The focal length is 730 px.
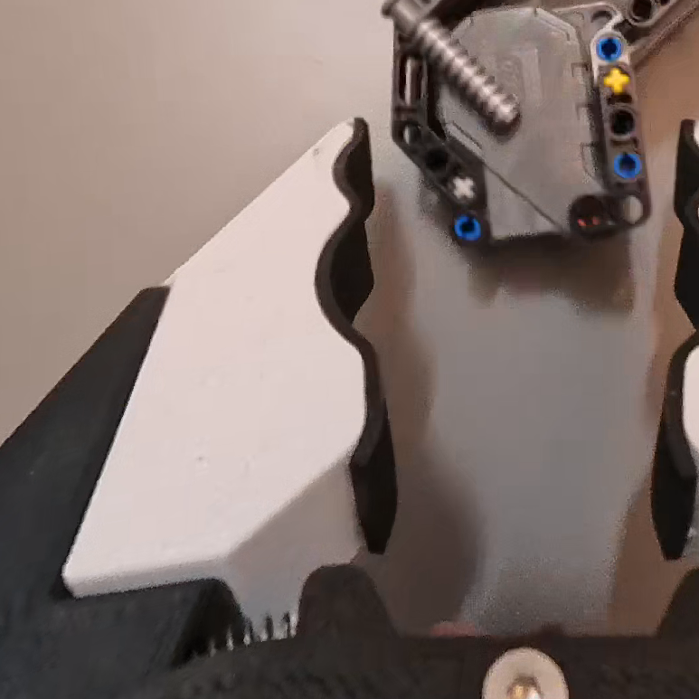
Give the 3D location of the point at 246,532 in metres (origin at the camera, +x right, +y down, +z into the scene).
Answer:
(-0.007, 0.015, 0.073)

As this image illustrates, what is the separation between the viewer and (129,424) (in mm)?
84

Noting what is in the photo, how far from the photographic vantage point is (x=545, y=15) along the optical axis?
127 millimetres

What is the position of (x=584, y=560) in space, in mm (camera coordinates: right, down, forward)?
(55, 46, 171)

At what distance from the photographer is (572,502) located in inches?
6.69

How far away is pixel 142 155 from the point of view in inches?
7.05

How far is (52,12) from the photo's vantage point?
18.0cm

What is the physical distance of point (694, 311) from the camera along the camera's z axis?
0.100 m

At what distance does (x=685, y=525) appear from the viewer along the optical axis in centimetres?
7.4

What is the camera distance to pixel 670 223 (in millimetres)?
161

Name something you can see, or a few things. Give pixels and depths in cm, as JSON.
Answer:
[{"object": "grey table", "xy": [33, 119], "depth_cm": 18.2}]
